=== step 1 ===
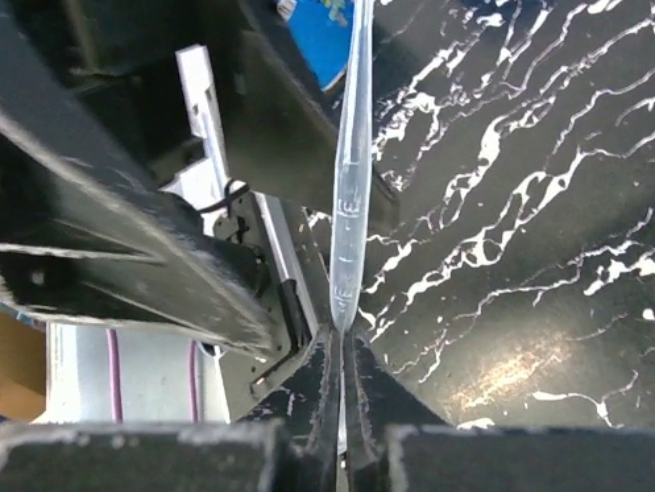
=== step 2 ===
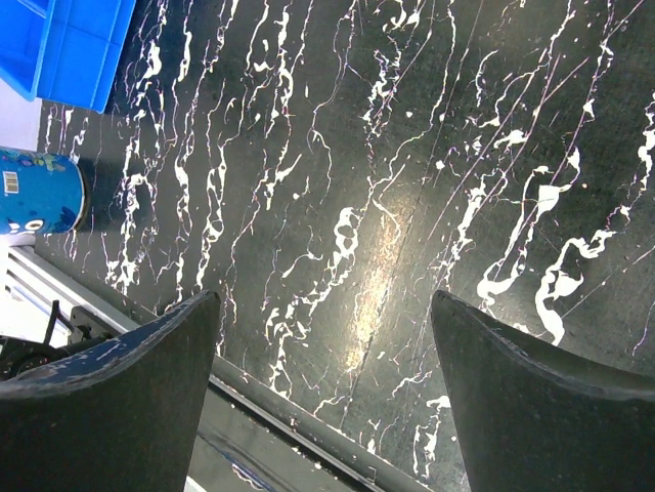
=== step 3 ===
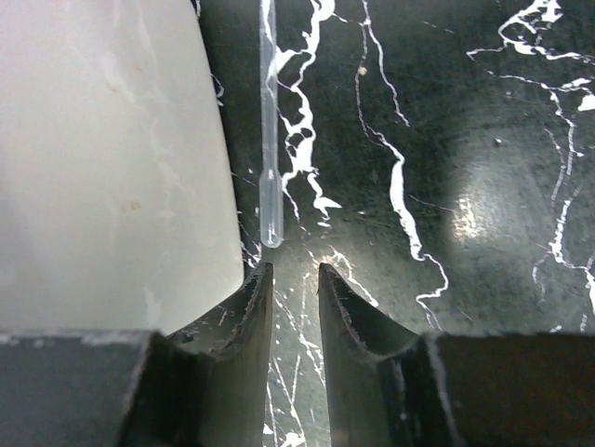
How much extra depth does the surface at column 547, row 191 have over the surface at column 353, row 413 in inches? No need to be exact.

3 inches

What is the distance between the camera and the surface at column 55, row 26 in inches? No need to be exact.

8 inches

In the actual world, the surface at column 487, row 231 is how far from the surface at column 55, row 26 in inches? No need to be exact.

10 inches

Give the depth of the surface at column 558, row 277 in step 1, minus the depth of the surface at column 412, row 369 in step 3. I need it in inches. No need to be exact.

10 inches

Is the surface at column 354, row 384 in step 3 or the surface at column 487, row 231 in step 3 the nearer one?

The surface at column 354, row 384 in step 3

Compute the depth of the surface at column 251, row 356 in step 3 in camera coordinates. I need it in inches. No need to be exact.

3 inches

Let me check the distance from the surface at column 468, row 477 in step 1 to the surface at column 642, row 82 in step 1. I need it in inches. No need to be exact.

13 inches

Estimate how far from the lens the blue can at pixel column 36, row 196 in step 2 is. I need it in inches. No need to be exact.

19 inches

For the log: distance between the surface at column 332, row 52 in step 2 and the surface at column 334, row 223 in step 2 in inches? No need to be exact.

6 inches

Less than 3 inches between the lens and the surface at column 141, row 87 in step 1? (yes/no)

No

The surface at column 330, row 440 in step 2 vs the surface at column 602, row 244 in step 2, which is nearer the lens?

The surface at column 602, row 244 in step 2

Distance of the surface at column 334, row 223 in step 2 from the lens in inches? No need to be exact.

14 inches

